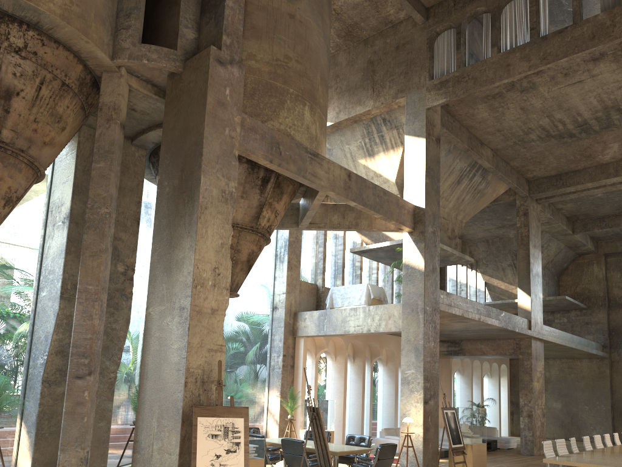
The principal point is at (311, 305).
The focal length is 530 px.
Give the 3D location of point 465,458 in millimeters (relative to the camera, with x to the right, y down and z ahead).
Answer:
(3525, 3472, 12174)

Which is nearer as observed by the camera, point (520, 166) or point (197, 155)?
point (197, 155)

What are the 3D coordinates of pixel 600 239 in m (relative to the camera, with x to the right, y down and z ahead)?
(13.56, -3.11, 25.00)

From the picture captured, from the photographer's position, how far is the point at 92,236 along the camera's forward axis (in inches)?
298

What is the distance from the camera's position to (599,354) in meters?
23.3

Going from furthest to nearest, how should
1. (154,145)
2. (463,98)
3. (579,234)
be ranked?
(579,234), (463,98), (154,145)

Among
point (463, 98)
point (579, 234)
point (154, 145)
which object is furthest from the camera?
point (579, 234)

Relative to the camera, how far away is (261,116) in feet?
31.7

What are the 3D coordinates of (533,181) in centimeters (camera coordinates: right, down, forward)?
(775, -433, 1863)

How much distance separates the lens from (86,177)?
9.63 meters

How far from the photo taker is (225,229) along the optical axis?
291 inches

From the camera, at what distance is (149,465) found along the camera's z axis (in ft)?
22.9

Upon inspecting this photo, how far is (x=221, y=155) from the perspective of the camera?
7445mm

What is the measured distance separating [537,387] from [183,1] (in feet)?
51.0

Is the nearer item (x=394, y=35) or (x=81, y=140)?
(x=81, y=140)

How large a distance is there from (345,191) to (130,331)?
39017 millimetres

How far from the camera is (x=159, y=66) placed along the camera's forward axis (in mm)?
7786

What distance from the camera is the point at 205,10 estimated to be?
8.07 meters

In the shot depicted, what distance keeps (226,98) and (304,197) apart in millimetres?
4982

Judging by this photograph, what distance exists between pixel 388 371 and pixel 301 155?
1093 cm

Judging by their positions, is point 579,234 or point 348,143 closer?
point 348,143

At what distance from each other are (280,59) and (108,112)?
3.68 m

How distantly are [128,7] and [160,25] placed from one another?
8.39ft
